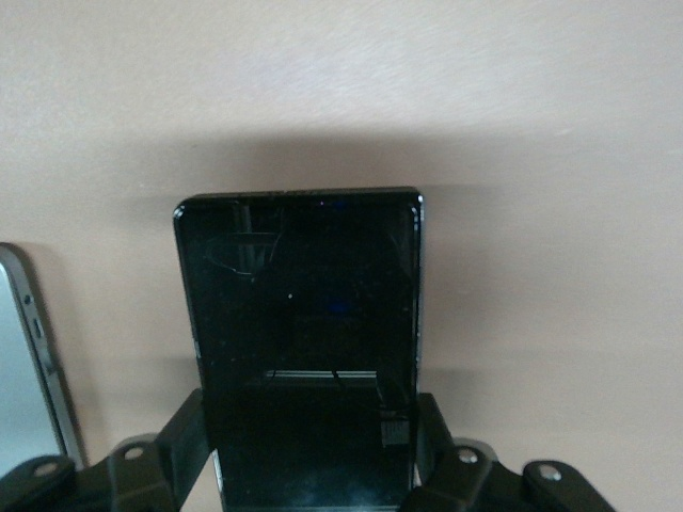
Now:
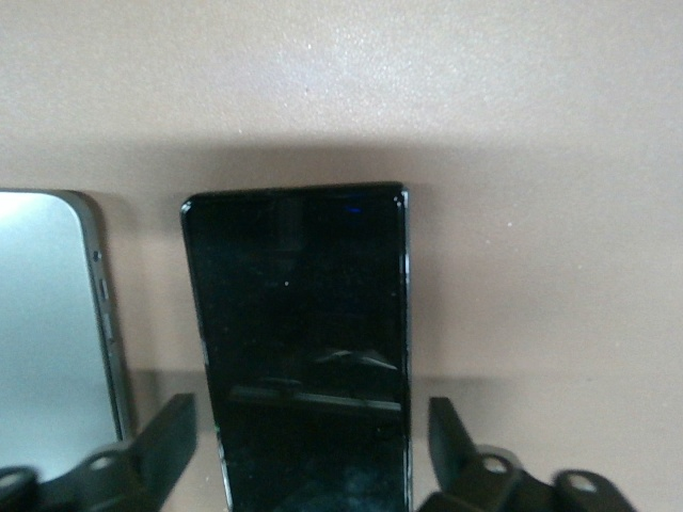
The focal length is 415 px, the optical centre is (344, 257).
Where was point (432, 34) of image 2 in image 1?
[297, 93]
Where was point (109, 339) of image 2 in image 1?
[47, 371]
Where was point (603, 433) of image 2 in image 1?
[503, 443]
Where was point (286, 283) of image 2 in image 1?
moved
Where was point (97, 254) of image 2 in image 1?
[29, 298]
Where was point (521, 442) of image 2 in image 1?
hidden
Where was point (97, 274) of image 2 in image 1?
[30, 315]
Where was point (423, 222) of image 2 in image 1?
hidden
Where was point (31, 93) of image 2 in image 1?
out of view
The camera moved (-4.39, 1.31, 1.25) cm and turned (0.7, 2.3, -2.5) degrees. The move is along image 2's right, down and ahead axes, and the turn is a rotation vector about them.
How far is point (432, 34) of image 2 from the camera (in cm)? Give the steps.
Match in image 1: (297, 93)
Lens distortion: small
With the camera's turn undone = (297, 93) rotated by (-0.7, -2.3, 2.5) degrees = (287, 96)
Parallax in x = 287 - 432 = -145 px
Pixels from centre = 287 - 344 = -57 px
Depth = (focal length * move right - pixels from centre * move ahead) / parallax = (415 * (-4.39) - (-57) * 1.25) / (-145) = (-1821.85 - (-71.25)) / (-145) = -1750.6 / (-145) = 12.1 cm
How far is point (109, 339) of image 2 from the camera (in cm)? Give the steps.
Match in image 1: (47, 371)
Lens distortion: small
With the camera's turn undone = (47, 371) rotated by (-0.7, -2.3, 2.5) degrees = (15, 366)
Parallax in x = 15 - 109 = -94 px
Pixels from centre = 15 - 344 = -329 px
Depth = (focal length * move right - pixels from centre * move ahead) / parallax = (415 * (-4.39) - (-329) * 1.25) / (-94) = (-1821.85 - (-411.25)) / (-94) = -1410.6 / (-94) = 15.0 cm
